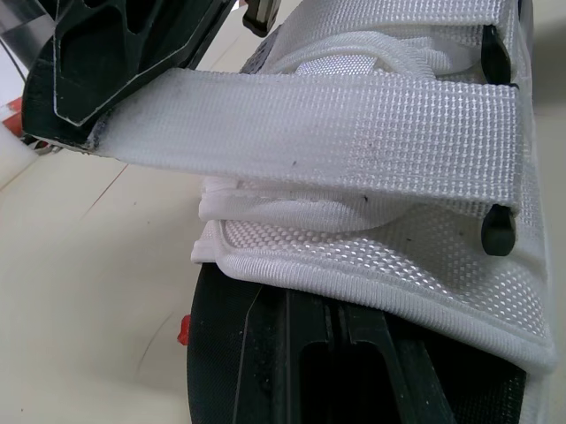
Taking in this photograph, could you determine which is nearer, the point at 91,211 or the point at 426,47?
the point at 426,47

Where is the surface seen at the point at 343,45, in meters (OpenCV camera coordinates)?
(0.014, -0.039, 0.081)

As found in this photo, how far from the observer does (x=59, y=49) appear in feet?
0.214

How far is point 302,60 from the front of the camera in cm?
8.3

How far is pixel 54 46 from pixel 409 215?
7.6cm

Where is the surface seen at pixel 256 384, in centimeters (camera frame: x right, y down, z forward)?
(-0.4, 2.7, 5.4)

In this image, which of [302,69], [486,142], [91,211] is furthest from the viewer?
[91,211]

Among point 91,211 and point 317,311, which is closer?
point 317,311

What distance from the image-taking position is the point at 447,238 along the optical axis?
0.069m

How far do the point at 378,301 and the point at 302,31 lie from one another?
0.068 m

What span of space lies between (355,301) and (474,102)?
42mm

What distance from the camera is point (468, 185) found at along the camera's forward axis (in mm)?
61

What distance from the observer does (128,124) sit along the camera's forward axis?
0.225 ft

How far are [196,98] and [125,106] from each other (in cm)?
1.4

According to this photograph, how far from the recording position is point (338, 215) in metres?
0.067

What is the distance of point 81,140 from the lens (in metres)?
0.068

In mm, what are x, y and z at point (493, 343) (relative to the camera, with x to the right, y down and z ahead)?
(40, 25, 66)

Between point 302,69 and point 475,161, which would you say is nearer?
point 475,161

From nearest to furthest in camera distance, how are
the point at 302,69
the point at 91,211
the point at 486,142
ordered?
the point at 486,142, the point at 302,69, the point at 91,211

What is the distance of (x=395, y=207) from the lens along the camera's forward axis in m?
0.067

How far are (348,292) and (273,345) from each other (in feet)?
0.053

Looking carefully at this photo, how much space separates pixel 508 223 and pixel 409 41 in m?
0.048

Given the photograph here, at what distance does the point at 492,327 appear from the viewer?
0.066 metres
